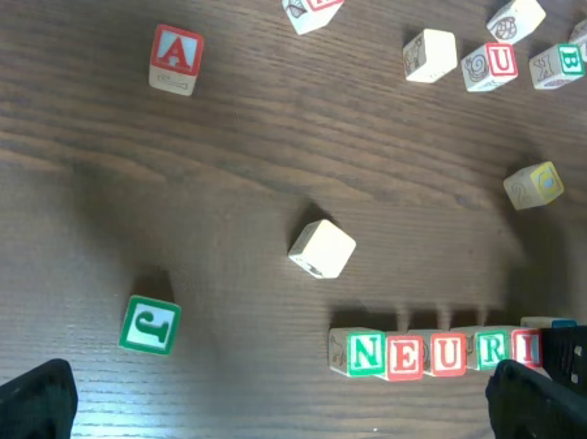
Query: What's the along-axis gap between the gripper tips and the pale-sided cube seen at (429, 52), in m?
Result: 0.293 metres along the approach axis.
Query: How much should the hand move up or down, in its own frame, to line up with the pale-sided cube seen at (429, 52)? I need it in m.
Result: It's 0.055 metres up.
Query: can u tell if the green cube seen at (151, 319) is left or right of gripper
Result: Left, I think.
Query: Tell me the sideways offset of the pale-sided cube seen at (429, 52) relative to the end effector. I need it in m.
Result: Close to 0.120 metres right.
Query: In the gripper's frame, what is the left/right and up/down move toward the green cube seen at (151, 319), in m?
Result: You'd move 0.073 metres left and 0.082 metres down.
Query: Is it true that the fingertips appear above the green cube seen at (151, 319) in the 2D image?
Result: No.
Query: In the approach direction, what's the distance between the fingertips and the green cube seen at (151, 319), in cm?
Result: Approx. 13.0 centimetres.
